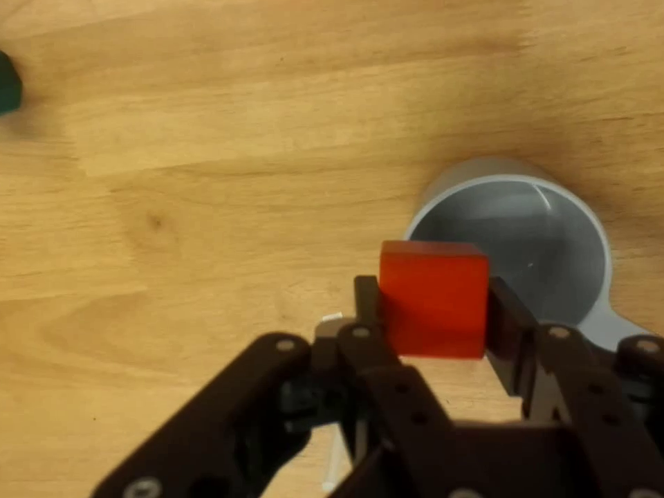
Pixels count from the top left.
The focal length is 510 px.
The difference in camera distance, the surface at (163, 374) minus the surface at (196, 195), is 6 centimetres.
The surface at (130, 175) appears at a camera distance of 29 centimetres.
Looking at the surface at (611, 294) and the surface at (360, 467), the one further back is the surface at (611, 294).
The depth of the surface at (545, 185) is 20 centimetres.
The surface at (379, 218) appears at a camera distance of 27 centimetres.
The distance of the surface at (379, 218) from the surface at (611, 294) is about 13 centimetres.
